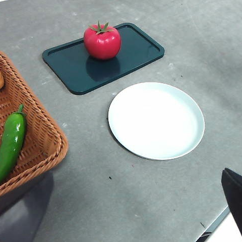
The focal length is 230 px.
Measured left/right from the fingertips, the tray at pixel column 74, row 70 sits 14.4 centimeters to the left.
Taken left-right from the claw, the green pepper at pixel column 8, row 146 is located 19.9 centimeters to the left.
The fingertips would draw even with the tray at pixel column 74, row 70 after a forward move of 41.6 centimeters.
